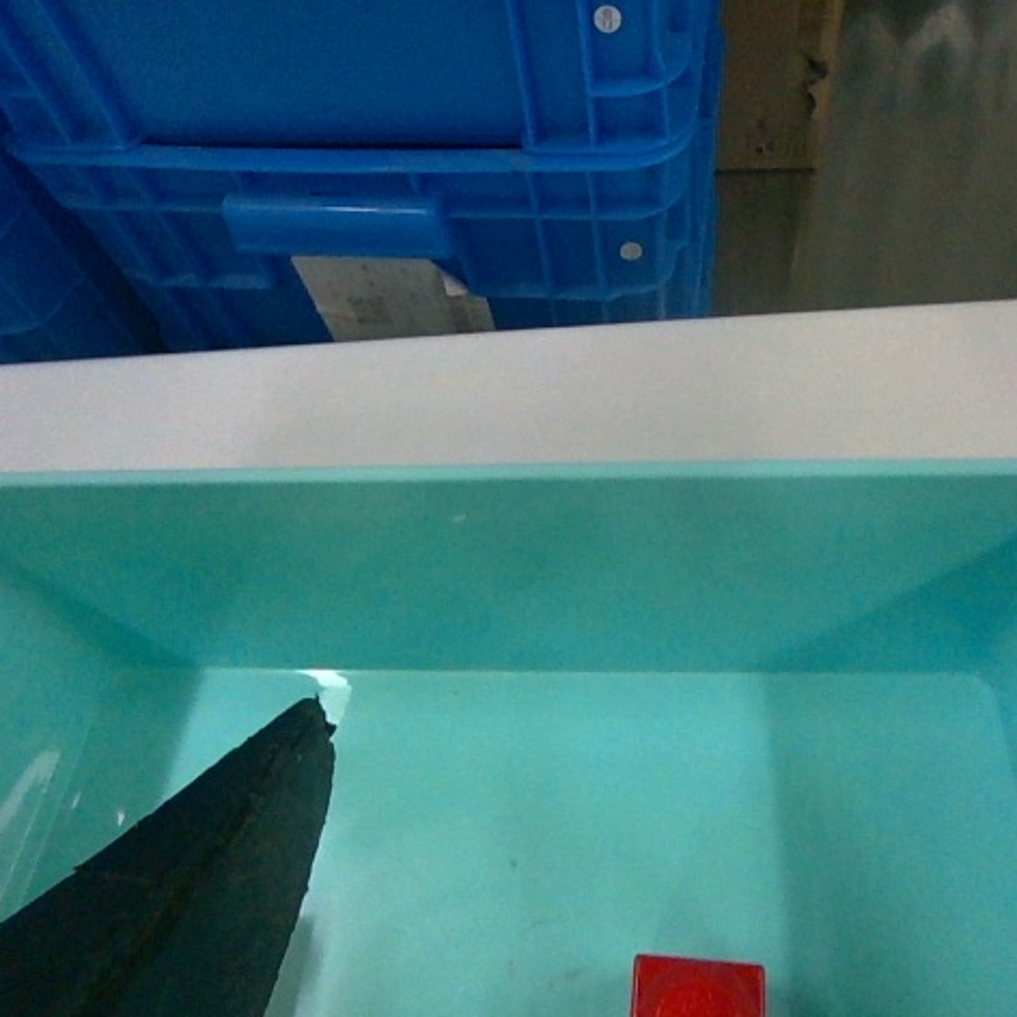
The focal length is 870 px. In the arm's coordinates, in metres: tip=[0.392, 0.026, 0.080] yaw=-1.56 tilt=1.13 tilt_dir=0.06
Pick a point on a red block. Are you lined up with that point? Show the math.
Red block: at (699, 996)
Going straight down, the gripper lands at: (695, 959)
Gap right in the picture ≈ 0.001 m
Gap up in the picture ≈ -0.015 m
Picture right, in the arm's axes = (cos(yaw), sin(yaw)) = (cos(-1.56), sin(-1.56)) = (0.011, -1.000)
Picture up, in the arm's axes = (-sin(yaw), cos(yaw)) = (1.000, 0.011)
Move = gap right * picture right + gap up * picture up = 0.001 * (0.011, -1.000) + (-0.015) * (1.000, 0.011) = (-0.015, -0.001) m
Goal = tip + move = (0.392, 0.026) + (-0.015, -0.001) = (0.377, 0.025) m
Length of the move = sqrt((-0.015)^2 + (-0.001)^2) = 0.015 m
Lined up (within 0.02 m)? 0.015 < 0.02, so yes
